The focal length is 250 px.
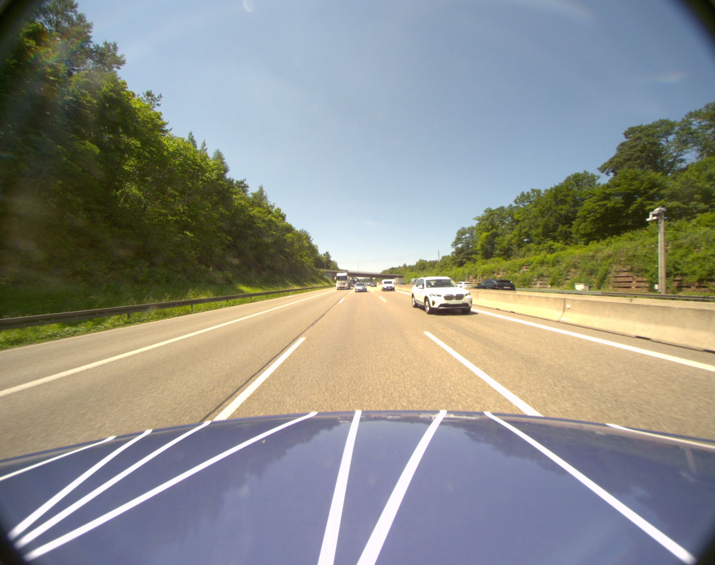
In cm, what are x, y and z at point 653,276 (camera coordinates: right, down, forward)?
(2921, -84, 2485)

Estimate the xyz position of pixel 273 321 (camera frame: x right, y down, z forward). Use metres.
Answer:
(-3.78, 1.60, 11.08)

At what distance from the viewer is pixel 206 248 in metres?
31.3

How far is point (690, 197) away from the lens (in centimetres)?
3810

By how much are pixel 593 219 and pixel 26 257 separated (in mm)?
69056

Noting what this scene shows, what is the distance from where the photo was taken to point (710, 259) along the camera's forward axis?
21297 millimetres

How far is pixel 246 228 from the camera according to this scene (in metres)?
41.8

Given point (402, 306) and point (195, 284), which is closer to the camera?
point (402, 306)

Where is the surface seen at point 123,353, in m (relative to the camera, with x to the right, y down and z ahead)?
(-6.04, 1.74, 6.44)

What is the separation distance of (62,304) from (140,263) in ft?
28.9

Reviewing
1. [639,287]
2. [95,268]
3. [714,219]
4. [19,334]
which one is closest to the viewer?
[19,334]

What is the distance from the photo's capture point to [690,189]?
122 feet

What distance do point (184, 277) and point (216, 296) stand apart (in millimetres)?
4882

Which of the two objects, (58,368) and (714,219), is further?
(714,219)

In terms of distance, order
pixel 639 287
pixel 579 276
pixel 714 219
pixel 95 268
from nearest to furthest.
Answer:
pixel 95 268
pixel 714 219
pixel 639 287
pixel 579 276

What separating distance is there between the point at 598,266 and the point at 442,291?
32158mm

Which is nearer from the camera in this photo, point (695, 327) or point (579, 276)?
point (695, 327)

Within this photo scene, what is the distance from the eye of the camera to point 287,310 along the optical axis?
15.6 metres

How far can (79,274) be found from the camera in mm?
13550

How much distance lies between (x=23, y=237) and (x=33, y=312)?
25.5 feet

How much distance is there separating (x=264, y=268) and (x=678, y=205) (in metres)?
66.6

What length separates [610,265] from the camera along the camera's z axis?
30.0m

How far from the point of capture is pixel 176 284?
60.8ft
